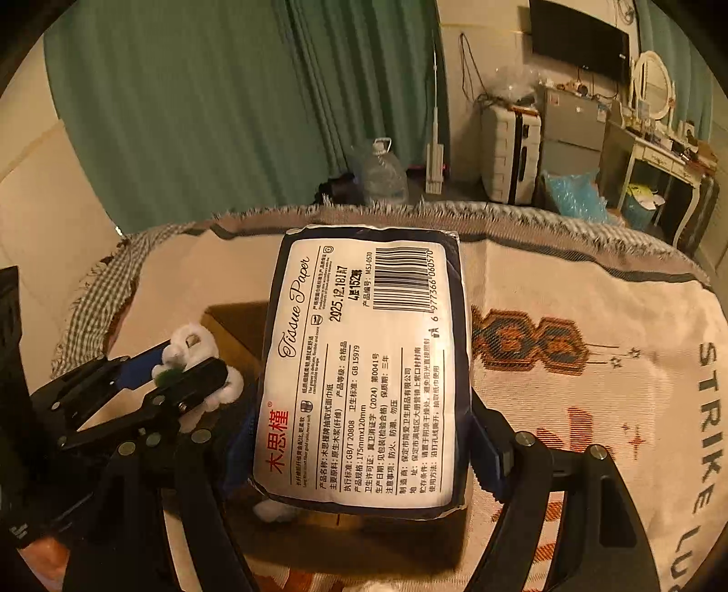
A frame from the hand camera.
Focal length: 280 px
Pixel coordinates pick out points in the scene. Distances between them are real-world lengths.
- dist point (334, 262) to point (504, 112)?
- About 1.500 metres.
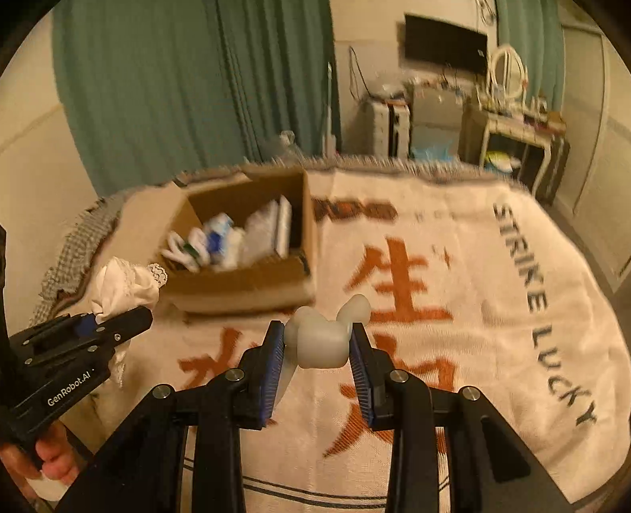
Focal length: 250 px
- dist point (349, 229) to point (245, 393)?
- About 0.381 metres.
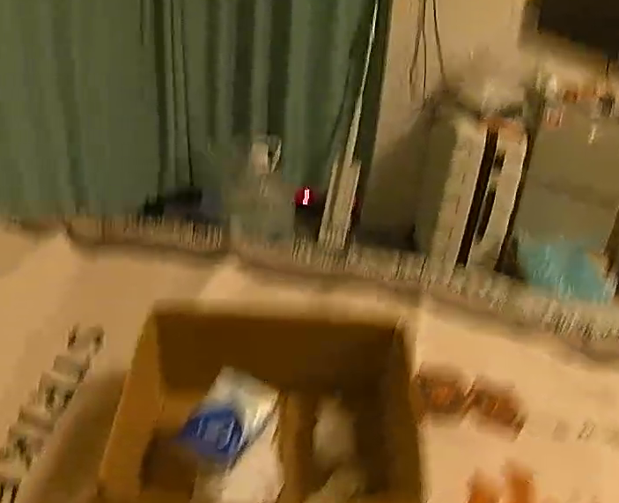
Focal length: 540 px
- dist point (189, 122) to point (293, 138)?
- About 0.448 metres.
